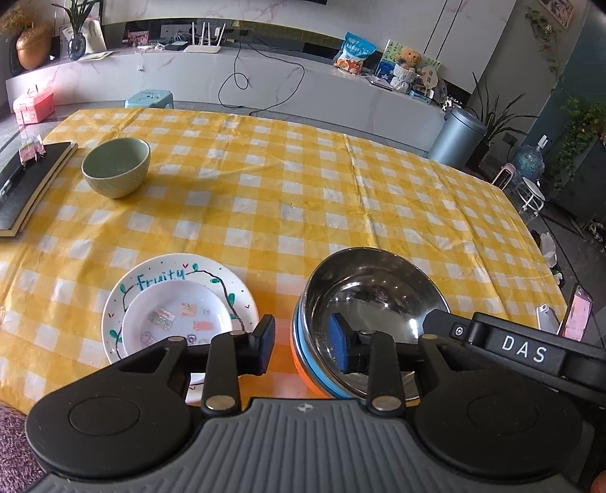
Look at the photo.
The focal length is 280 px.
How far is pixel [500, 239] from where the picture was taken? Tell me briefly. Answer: Roughly 477 mm.
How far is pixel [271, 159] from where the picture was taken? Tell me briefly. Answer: Roughly 429 mm.
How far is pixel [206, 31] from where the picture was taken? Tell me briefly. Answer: Roughly 1136 mm.
